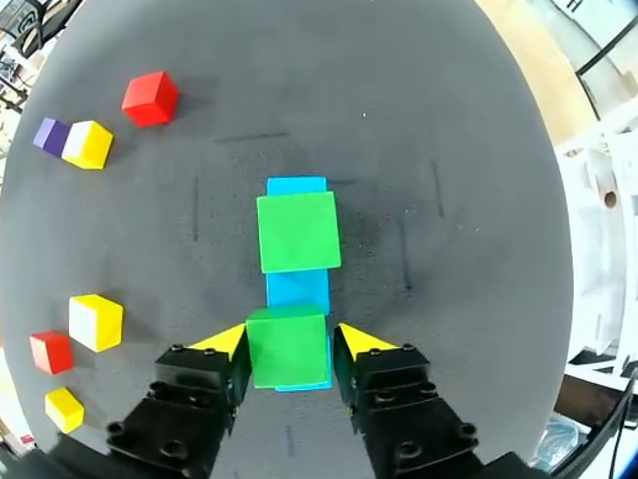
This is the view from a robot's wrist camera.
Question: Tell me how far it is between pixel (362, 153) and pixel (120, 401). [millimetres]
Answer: 267 mm

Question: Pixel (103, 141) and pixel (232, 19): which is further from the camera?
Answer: Pixel (232, 19)

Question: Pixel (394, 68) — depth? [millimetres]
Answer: 175 mm

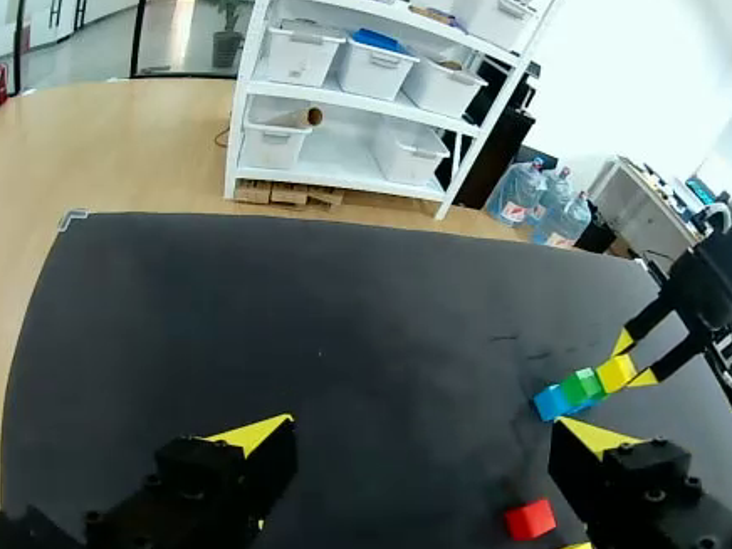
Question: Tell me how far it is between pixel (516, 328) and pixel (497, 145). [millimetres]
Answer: 1618 mm

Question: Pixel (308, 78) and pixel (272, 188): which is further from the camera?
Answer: Pixel (272, 188)

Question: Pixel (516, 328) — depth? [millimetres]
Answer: 415 mm

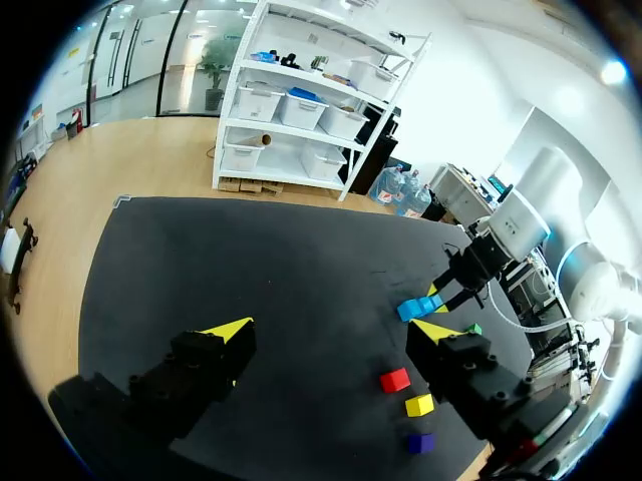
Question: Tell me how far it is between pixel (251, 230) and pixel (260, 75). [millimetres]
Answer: 1596 mm

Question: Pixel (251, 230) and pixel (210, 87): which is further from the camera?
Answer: Pixel (210, 87)

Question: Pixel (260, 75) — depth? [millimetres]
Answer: 1188 mm

